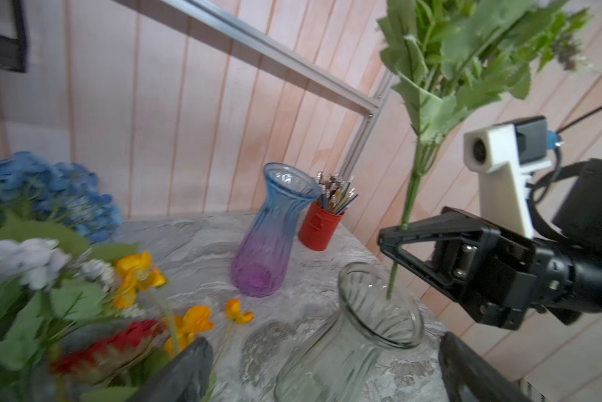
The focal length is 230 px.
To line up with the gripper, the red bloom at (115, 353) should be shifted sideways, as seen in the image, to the right.
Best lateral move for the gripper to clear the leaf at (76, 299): right.
